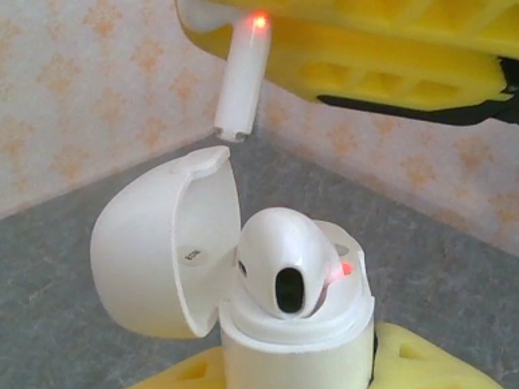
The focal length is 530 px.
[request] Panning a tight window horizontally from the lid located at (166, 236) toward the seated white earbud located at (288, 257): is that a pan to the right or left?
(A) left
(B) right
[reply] (B)
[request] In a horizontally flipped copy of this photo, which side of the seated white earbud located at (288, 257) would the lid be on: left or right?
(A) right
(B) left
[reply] (A)
